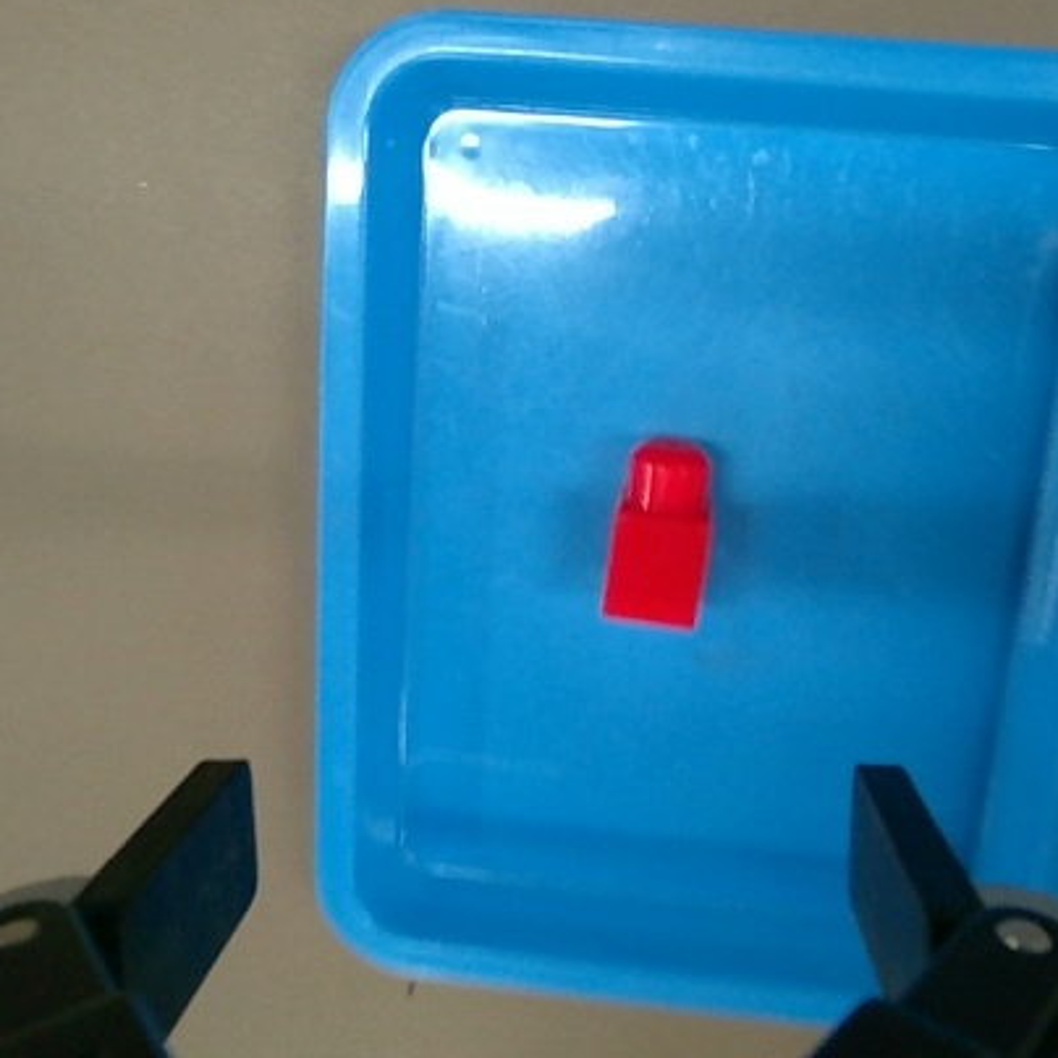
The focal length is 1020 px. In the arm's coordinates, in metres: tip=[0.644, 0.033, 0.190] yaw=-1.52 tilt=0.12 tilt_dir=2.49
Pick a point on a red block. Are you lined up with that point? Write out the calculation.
Red block: pixel (661, 538)
Where the gripper would land: (621, 545)
Error right in the picture ≈ 0.012 m
Error up in the picture ≈ 0.002 m
Picture right, in the arm's axes = (cos(yaw), sin(yaw)) = (cos(-1.52), sin(-1.52)) = (0.051, -0.999)
Picture up, in the arm's axes = (-sin(yaw), cos(yaw)) = (0.999, 0.051)
Move = error right · picture right + error up · picture up = 0.012 · (0.051, -0.999) + 0.002 · (0.999, 0.051) = (0.003, -0.012) m
Goal = tip + move = (0.644, 0.033) + (0.003, -0.012) = (0.647, 0.021) m
Length of the move = √(0.003² + (-0.012)²) = 0.012 m
Lined up (within 0.02 m)? 0.012 < 0.02, so yes
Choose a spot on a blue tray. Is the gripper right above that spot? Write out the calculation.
Blue tray: pixel (360, 456)
Where the gripper would land: (621, 545)
Error right in the picture ≈ -0.085 m
Error up in the picture ≈ 0.028 m
Picture right, in the arm's axes = (cos(yaw), sin(yaw)) = (cos(-1.52), sin(-1.52)) = (0.051, -0.999)
Picture up, in the arm's axes = (-sin(yaw), cos(yaw)) = (0.999, 0.051)
Move = error right · picture right + error up · picture up = -0.085 · (0.051, -0.999) + 0.028 · (0.999, 0.051) = (0.024, 0.086) m
Goal = tip + move = (0.644, 0.033) + (0.024, 0.086) = (0.668, 0.119) m
Length of the move = √(0.024² + 0.086²) = 0.089 m
Lined up (within 0.02 m)? 0.089 ≥ 0.02, so no
